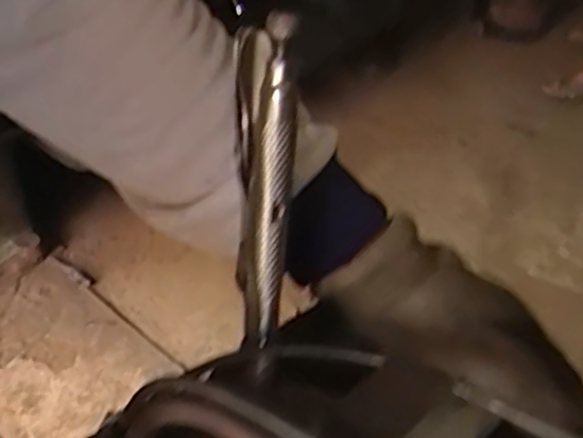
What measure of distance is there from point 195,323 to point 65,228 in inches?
16.03

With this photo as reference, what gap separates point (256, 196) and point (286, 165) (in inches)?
0.77

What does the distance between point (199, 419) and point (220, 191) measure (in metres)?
0.12

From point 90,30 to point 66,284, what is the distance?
1281 mm

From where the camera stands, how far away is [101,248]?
1612 mm

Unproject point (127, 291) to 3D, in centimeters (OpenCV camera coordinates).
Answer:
(-36.6, 16.1, 152.1)

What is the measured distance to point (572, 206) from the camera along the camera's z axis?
1785 millimetres

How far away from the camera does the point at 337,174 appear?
0.36 meters

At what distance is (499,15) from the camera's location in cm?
246.5

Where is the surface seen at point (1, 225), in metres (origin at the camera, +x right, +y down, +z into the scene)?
(-0.645, 0.015, 1.495)

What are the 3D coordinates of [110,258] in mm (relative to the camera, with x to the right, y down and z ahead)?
(-425, 92, 1596)

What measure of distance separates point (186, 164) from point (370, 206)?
0.10 meters

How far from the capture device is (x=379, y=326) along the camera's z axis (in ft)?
1.08

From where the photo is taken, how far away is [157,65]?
320 mm

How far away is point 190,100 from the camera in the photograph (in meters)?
0.32

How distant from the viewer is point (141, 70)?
1.049 feet

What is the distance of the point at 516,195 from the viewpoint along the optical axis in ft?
6.27
